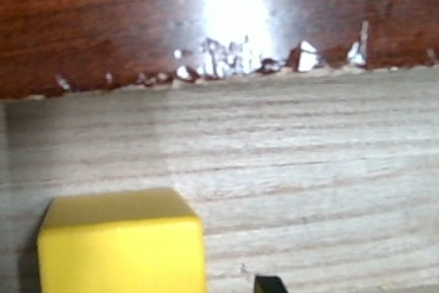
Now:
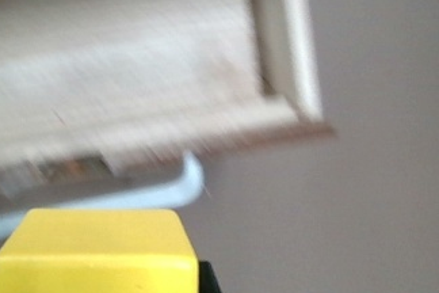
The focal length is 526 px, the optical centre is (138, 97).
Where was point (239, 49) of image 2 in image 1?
out of view
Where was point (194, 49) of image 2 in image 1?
[417, 190]
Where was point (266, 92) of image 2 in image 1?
out of view
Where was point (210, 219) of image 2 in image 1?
out of view
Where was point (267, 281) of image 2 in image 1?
out of view
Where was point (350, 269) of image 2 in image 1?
out of view
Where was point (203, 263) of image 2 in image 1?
on the gripper
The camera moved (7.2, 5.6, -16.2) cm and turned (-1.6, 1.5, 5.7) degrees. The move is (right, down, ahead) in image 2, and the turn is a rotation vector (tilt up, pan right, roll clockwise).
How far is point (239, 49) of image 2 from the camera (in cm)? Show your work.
Match in image 1: out of view, so can't triangulate
Depth by eye ≈ 38.5 cm
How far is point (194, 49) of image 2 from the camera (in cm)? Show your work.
Match in image 1: (417, 190)
Lens distortion: small
Corrected for the turn = (417, 190) rotated by (1.6, -1.5, -5.7) degrees = (406, 147)
Parallax in x = 406 − 194 = 212 px
Pixels from centre = 406 − 138 = 268 px
Depth = (focal length × move right − pixels from centre × move ahead) ÷ parallax = (526 × 7.2 − 268 × (-16.2)) ÷ 212 = (3787.2 − (-4341.6)) ÷ 212 = 8128.8 ÷ 212 = 38.3 cm
